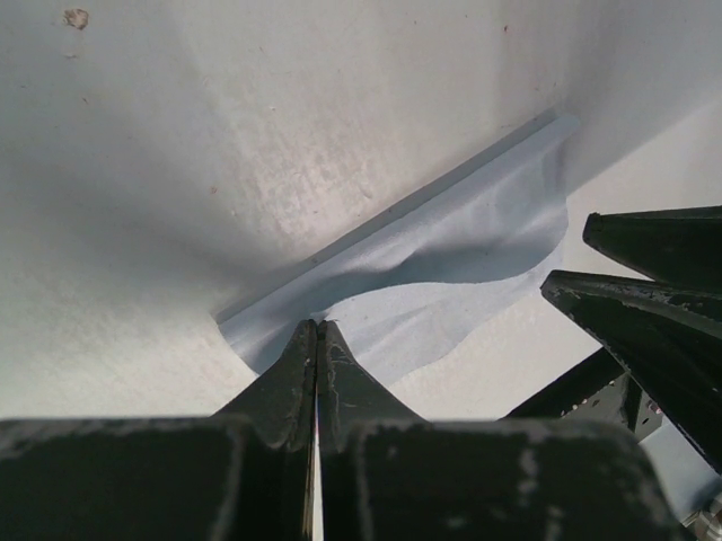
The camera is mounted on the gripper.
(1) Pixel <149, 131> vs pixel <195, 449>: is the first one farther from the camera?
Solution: yes
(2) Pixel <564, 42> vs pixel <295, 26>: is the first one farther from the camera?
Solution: yes
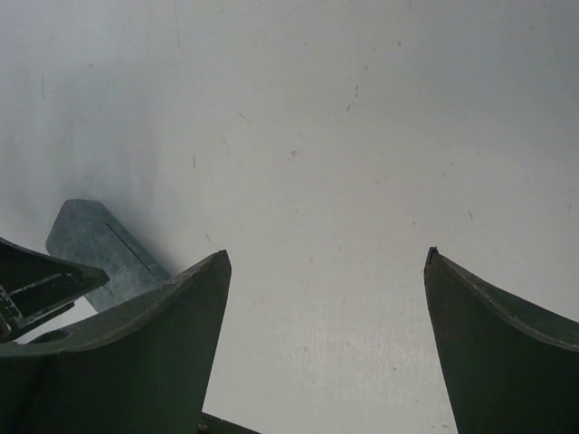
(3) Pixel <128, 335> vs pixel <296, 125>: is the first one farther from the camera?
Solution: no
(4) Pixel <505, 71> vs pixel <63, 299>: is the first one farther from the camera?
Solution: no
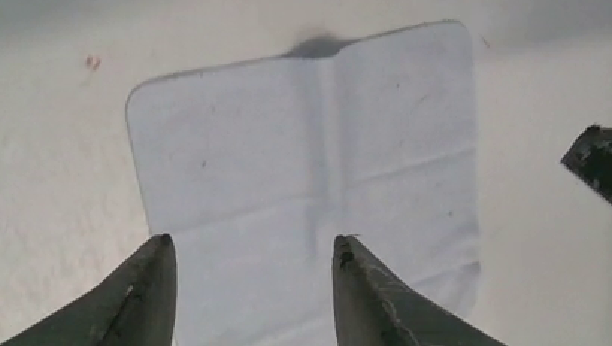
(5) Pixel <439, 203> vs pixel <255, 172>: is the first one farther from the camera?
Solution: yes
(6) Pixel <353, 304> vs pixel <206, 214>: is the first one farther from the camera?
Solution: no
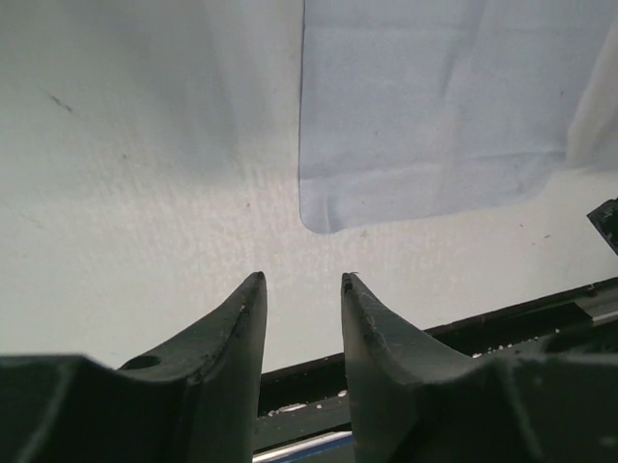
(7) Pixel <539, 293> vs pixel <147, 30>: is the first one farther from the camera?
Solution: yes
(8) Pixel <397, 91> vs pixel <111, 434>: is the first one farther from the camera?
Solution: yes
